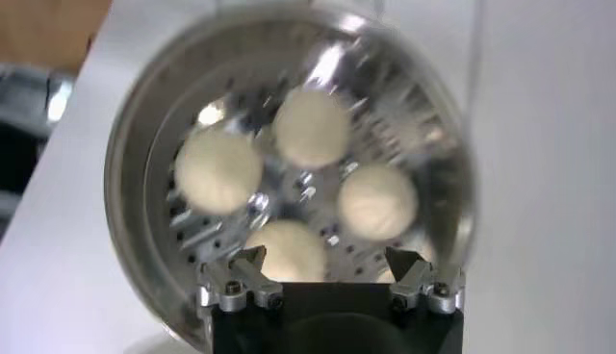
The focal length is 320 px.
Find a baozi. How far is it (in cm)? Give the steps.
Location: (313, 127)
Opposite edges: (308, 169), (314, 88)
Apparent span = sqrt((314 - 308)^2 + (169 - 88)^2) = 81 px
Actual span: about 7.7 cm
Depth = focal length * actual span / apparent span = 320 * 7.7 / 81 = 30.4 cm
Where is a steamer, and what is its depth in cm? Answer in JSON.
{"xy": [135, 172], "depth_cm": 24.9}
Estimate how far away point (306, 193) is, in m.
0.313
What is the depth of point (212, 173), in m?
0.266
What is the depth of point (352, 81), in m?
0.321
